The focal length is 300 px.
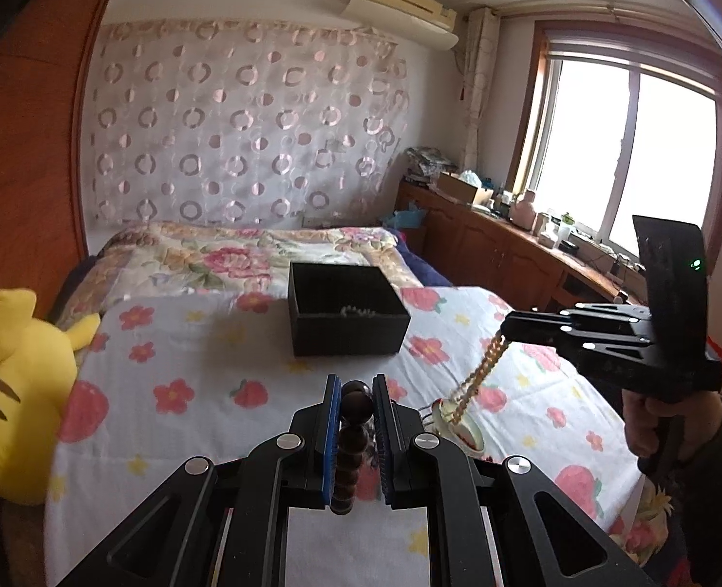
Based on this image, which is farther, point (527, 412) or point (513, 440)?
point (527, 412)

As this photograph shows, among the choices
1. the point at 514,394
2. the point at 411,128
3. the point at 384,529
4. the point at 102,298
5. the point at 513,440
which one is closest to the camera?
the point at 384,529

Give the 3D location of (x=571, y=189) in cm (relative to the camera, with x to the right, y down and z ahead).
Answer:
(137.1, -69.4, 151.8)

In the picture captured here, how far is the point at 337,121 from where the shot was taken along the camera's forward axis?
184.9 cm

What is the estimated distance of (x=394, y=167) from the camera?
7.219ft

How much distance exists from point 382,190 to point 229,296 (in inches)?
81.37

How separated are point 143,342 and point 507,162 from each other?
2.254m

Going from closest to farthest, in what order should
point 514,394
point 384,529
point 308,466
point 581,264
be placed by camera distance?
point 308,466
point 384,529
point 514,394
point 581,264

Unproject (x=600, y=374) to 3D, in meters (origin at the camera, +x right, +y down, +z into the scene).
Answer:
(0.134, 0.043, 0.123)

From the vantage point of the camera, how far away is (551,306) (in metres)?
1.243

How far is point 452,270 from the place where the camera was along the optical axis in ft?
6.105

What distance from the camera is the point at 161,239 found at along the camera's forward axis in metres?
1.009

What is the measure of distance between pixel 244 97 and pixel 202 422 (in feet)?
6.520

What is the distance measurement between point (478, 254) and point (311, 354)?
5.134ft

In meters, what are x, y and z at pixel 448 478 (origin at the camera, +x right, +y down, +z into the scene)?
(0.022, 0.045, 0.061)

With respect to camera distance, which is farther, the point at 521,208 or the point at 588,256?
the point at 521,208

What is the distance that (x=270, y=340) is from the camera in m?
0.333

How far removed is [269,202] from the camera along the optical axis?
6.489ft

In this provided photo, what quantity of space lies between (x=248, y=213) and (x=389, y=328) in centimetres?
191.6

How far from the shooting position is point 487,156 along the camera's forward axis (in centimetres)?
196.1

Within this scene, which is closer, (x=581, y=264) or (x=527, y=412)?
(x=527, y=412)

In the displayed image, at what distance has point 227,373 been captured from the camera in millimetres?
275

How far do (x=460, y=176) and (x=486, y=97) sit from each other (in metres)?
0.763
